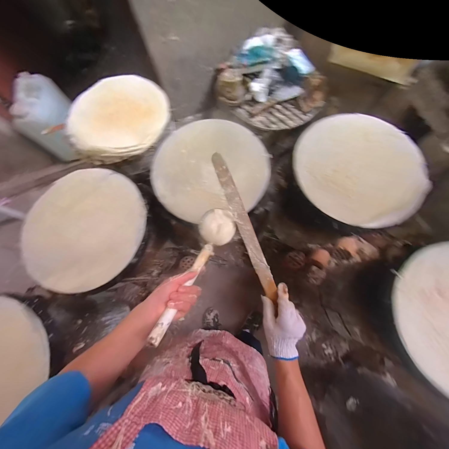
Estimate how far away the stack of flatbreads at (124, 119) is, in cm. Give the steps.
Edges: (66, 119), (170, 119)
Actual span ≈ 40.0 cm
Span in the image = 170 - 66 = 104 px
Focal length ≈ 200 px
Distance = focal length * actual span / span in the image = 200 * 40.0 / 104 = 76.9 cm
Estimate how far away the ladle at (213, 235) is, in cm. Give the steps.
Edges: (224, 210), (156, 347)
Actual span ≈ 32.6 cm
Span in the image = sqrt((224 - 156)^2 + (347 - 210)^2) = 153 px
Distance = focal length * actual span / span in the image = 200 * 32.6 / 153 = 42.6 cm
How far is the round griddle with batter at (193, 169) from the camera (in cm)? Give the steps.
Edges: (149, 171), (271, 171)
Actual span ≈ 38.3 cm
Span in the image = 271 - 149 = 122 px
Distance = focal length * actual span / span in the image = 200 * 38.3 / 122 = 62.8 cm
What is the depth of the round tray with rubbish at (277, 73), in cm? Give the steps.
Edges: (237, 49), (310, 120)
Actual span ≈ 38.1 cm
Span in the image = sqrt((310 - 237)^2 + (120 - 49)^2) = 102 px
Distance = focal length * actual span / span in the image = 200 * 38.1 / 102 = 74.7 cm
